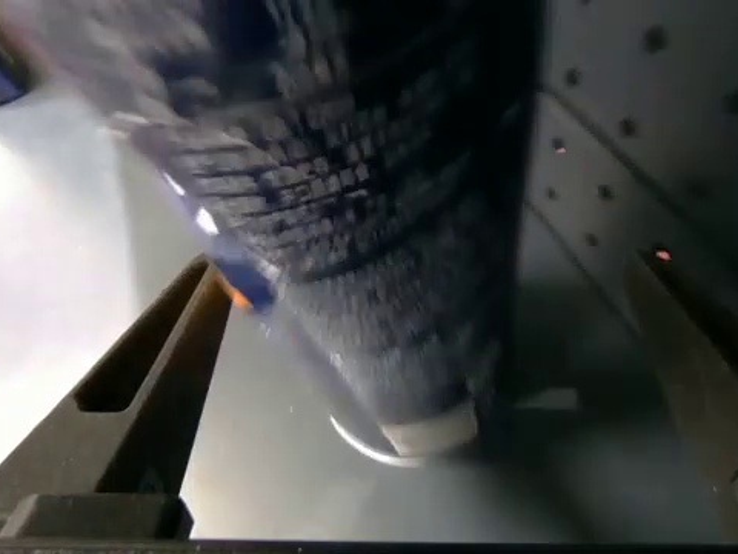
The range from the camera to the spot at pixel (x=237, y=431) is 7 in.
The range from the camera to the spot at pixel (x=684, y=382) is 4 in.
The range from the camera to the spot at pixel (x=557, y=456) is 6 in.
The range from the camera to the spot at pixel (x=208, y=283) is 4 in.
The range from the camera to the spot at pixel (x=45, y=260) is 10 in.
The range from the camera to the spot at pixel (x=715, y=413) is 3 in.
